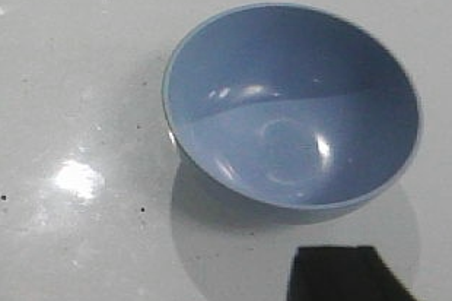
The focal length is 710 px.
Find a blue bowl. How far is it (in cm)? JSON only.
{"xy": [287, 104], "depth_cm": 43.3}
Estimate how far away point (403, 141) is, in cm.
36.8
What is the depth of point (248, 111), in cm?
43.1
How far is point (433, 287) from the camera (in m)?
0.38
